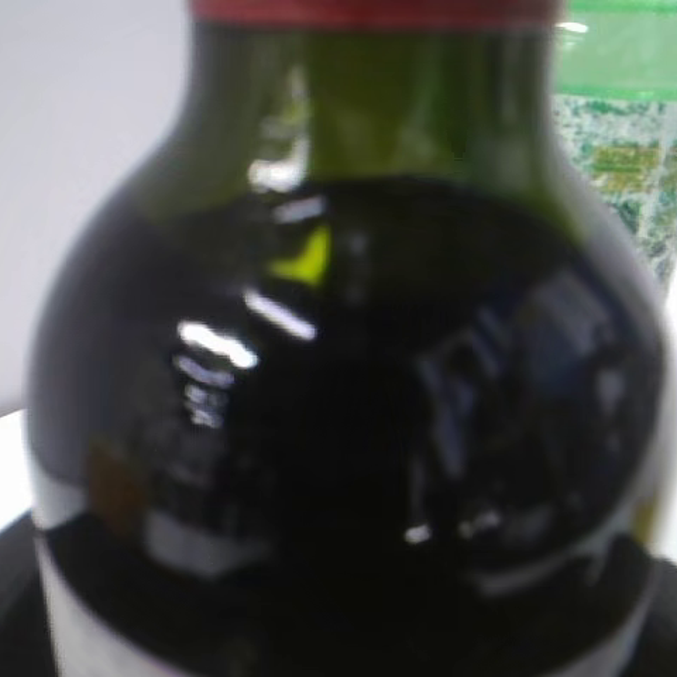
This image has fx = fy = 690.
Question: Checking: how far is the bottle at (645, 64) from my camera right now? Tell me briefly.
Answer: Around 153 millimetres.

Question: Camera view: the bottle at (645, 64) left or right of the gripper? Tell me briefly.
Answer: Right, no doubt.

Question: Per the end effector's camera, does it need to go up or down to point at the bottle at (645, 64)? Tell me briefly.
Answer: Up, in the camera frame.

